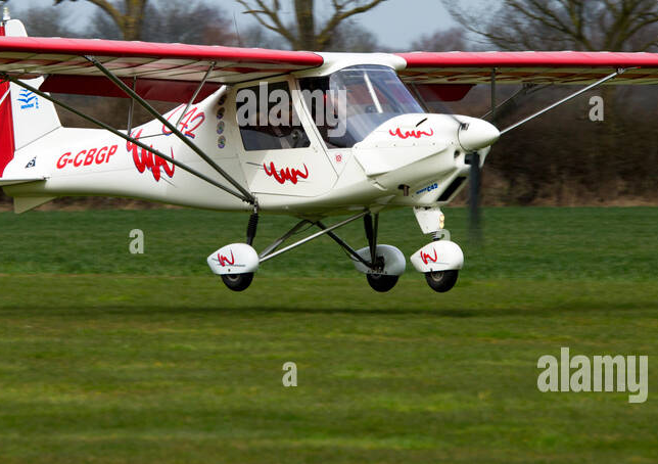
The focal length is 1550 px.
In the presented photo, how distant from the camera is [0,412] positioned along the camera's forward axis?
9.60 metres

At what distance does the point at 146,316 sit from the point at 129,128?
281 cm

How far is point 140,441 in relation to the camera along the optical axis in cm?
860

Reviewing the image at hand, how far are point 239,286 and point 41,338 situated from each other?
4.16m

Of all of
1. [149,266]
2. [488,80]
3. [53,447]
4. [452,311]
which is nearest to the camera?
[53,447]

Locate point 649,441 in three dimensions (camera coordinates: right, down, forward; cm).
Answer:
(175, 114, 859)

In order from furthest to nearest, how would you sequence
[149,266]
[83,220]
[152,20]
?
[152,20] > [83,220] > [149,266]

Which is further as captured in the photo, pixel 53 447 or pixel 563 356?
pixel 563 356

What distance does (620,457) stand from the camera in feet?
26.7

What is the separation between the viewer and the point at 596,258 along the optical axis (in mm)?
23935

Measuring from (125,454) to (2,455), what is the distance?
646 mm

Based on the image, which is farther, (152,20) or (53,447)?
(152,20)

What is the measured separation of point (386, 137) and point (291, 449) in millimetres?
7476

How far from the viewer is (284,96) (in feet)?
54.0

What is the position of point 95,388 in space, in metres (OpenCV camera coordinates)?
(-1.59, 1.07, 10.55)

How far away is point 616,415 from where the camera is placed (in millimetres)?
9485

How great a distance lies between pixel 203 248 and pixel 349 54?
35.6ft

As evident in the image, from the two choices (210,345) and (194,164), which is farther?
(194,164)

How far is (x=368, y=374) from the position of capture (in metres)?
11.2

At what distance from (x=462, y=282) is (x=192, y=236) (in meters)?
11.1

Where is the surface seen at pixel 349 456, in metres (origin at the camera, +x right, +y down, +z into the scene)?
(0.11, 1.17, 8.16)

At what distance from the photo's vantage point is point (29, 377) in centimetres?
1115

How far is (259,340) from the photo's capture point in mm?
13362
